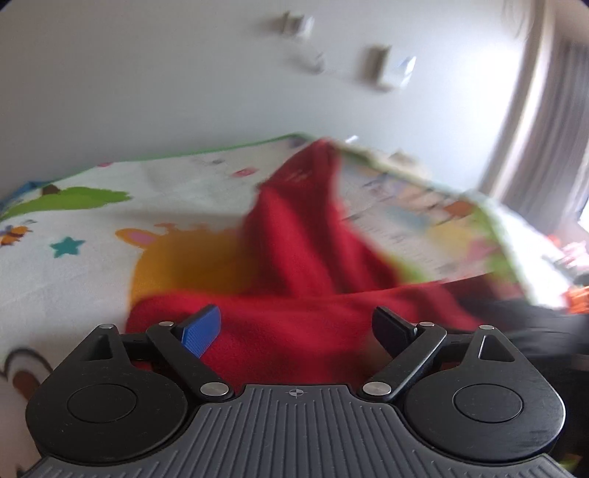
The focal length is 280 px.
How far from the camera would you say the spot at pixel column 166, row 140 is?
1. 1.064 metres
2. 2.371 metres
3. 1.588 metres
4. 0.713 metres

4

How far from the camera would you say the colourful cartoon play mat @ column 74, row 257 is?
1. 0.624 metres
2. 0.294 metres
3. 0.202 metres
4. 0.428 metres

3

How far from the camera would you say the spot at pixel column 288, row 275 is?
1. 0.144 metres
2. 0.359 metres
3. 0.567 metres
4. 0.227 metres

4

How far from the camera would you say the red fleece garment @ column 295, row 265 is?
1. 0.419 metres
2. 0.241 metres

2

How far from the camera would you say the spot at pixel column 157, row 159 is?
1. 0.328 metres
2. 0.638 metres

2

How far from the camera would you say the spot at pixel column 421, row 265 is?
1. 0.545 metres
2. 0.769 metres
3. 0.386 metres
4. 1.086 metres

3

